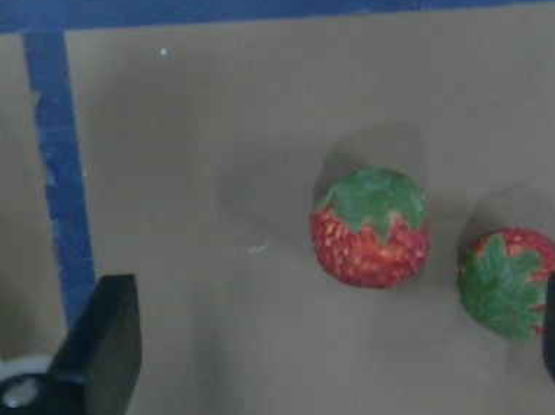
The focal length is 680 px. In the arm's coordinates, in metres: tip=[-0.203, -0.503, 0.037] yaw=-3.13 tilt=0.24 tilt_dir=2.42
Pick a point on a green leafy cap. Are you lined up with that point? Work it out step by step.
Green leafy cap: at (375, 195)
Going straight down, the gripper lands at: (323, 250)
Gap right in the picture: about 0.013 m
Gap up in the picture: about 0.015 m
Picture right, in the arm's axes = (cos(yaw), sin(yaw)) = (cos(-3.13), sin(-3.13)) = (-1.000, -0.012)
Picture up, in the arm's axes = (-sin(yaw), cos(yaw)) = (0.012, -1.000)
Move = gap right * picture right + gap up * picture up = 0.013 * (-1.000, -0.012) + 0.015 * (0.012, -1.000) = (-0.013, -0.015) m
Goal = tip + move = (-0.203, -0.503) + (-0.013, -0.015) = (-0.216, -0.518) m
Length of the move = sqrt((-0.013)^2 + (-0.015)^2) = 0.01985 m
Lined up (within 0.02 m)? 0.01985 < 0.02, so yes
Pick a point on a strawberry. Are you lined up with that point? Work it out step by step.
Strawberry: at (369, 224)
Going straight down, the gripper lands at: (323, 250)
Gap right in the picture: about 0.011 m
Gap up in the picture: about 0.009 m
Picture right, in the arm's axes = (cos(yaw), sin(yaw)) = (cos(-3.13), sin(-3.13)) = (-1.000, -0.012)
Picture up, in the arm's axes = (-sin(yaw), cos(yaw)) = (0.012, -1.000)
Move = gap right * picture right + gap up * picture up = 0.011 * (-1.000, -0.012) + 0.009 * (0.012, -1.000) = (-0.011, -0.009) m
Goal = tip + move = (-0.203, -0.503) + (-0.011, -0.009) = (-0.214, -0.512) m
Length of the move = sqrt((-0.011)^2 + (-0.009)^2) = 0.014 m
Lined up (within 0.02 m)? 0.014 < 0.02, so yes
